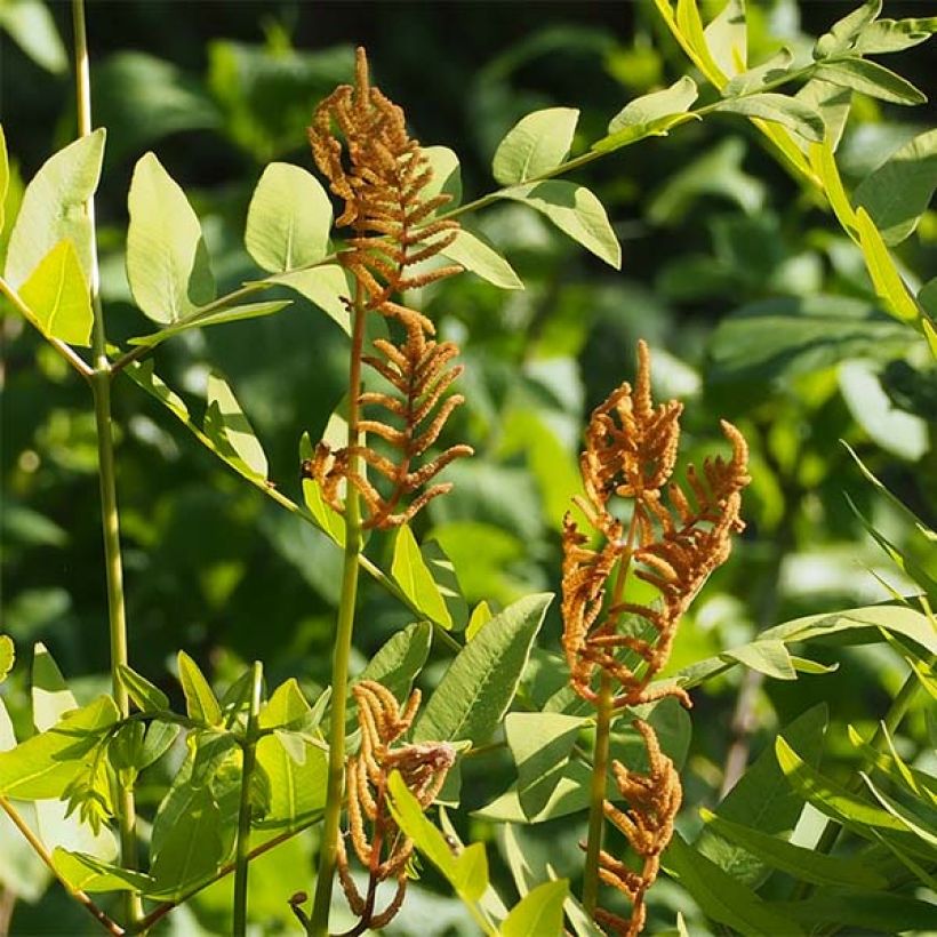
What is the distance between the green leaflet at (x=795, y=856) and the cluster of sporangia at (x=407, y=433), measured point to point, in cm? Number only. 15.8
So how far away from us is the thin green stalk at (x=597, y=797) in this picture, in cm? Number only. 70.0
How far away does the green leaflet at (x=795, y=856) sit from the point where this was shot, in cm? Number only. 73.1
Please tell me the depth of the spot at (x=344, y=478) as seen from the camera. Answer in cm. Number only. 72.6
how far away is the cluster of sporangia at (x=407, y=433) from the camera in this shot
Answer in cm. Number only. 69.6
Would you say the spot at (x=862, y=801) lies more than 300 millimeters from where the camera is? yes
